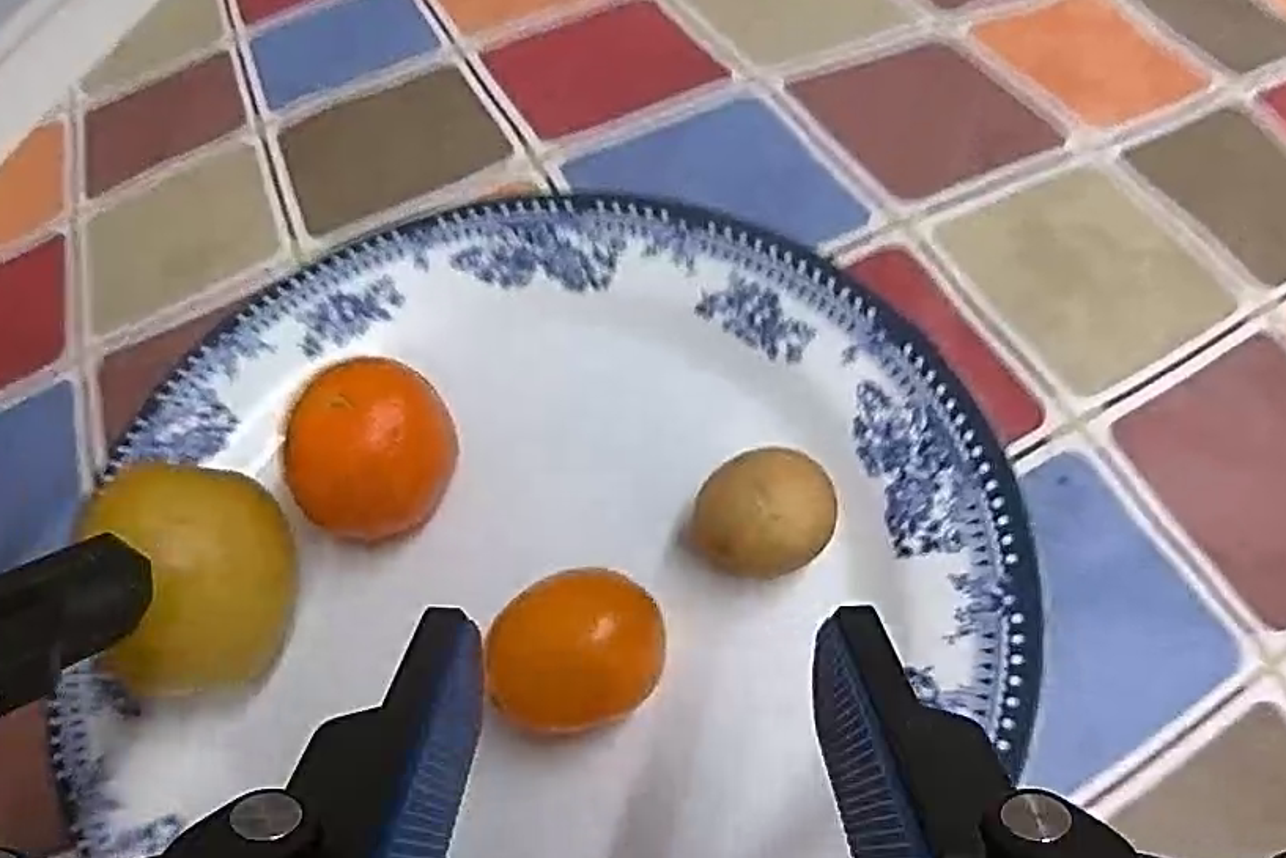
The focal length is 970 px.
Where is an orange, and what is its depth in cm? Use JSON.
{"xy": [365, 435], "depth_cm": 19.4}
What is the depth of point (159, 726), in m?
0.182
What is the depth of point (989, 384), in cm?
22.6
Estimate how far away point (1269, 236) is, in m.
0.247
